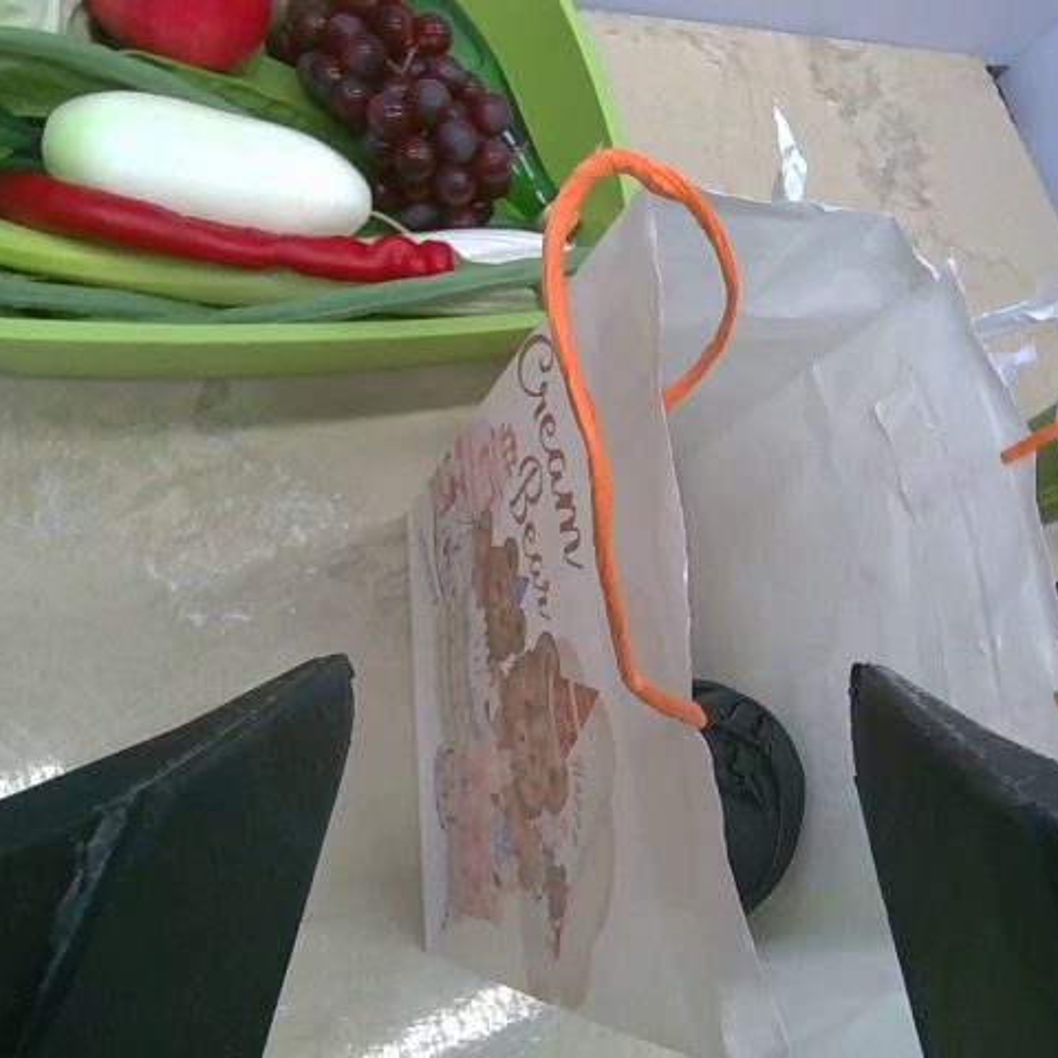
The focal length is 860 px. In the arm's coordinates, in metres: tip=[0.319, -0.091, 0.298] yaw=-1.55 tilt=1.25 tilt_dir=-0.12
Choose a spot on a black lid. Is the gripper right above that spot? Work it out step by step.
Black lid: pixel (759, 776)
Spot straight below the gripper: (363, 802)
Error right in the picture ≈ 0.126 m
Error up in the picture ≈ 0.004 m
Picture right, in the arm's axes = (cos(yaw), sin(yaw)) = (cos(-1.55), sin(-1.55)) = (0.021, -1.000)
Picture up, in the arm's axes = (-sin(yaw), cos(yaw)) = (1.000, 0.021)
Move = error right · picture right + error up · picture up = 0.126 · (0.021, -1.000) + 0.004 · (1.000, 0.021) = (0.007, -0.126) m
New position = tip + move = (0.319, -0.091) + (0.007, -0.126) = (0.326, -0.217) m
Length of the move = √(0.007² + (-0.126)²) = 0.126 m
Lined up (within 0.02 m)? 0.126 ≥ 0.02, so no
